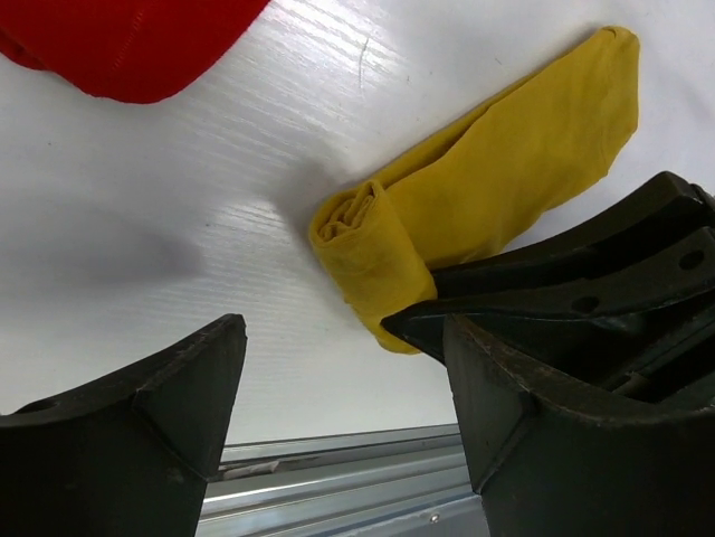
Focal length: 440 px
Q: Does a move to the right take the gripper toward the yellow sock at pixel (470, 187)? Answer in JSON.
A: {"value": true}
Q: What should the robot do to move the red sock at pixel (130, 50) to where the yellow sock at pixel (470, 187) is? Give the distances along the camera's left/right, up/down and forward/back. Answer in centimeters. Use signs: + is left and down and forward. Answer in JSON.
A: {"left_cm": -11, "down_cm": 2, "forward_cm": 9}
